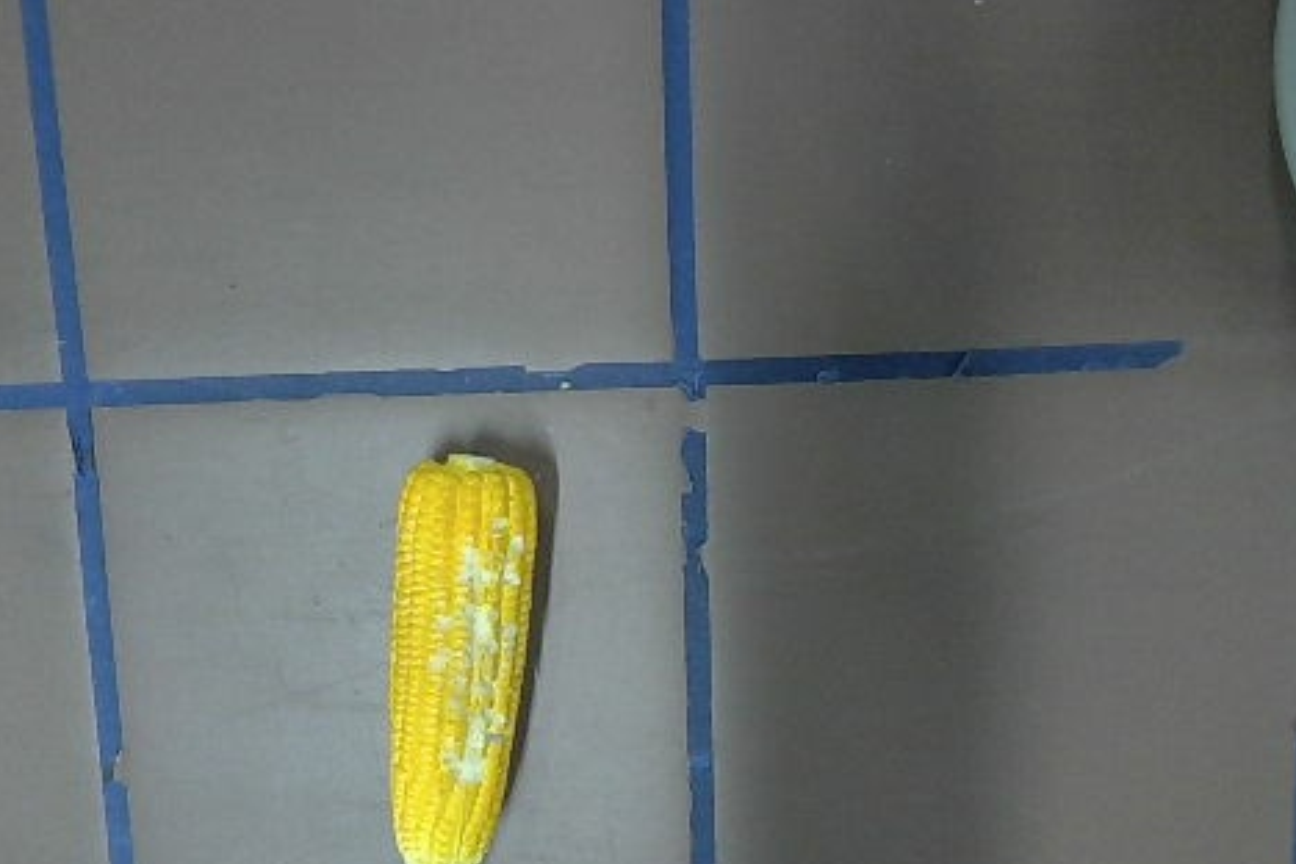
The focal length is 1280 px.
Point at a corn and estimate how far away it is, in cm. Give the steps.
Pixel: (466, 527)
Edges: (391, 686), (518, 693)
Apparent size = √((518 - 391)² + (693 - 686)²) = 127 px
True size ≈ 4.7 cm
Depth = focal length · true size / apparent size = 1280 · 4.7 / 127 = 47.4 cm
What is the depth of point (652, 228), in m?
0.476
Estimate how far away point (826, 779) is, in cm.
51.0
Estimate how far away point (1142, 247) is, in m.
0.471
